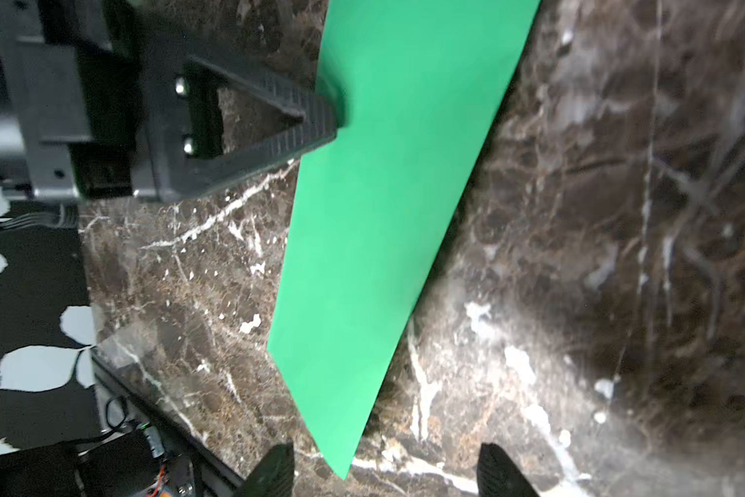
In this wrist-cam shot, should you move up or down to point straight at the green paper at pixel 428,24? up
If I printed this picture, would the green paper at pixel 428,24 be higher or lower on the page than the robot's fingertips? higher
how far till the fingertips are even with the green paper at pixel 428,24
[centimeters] 9.9
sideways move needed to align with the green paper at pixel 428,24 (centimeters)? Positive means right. 1.8
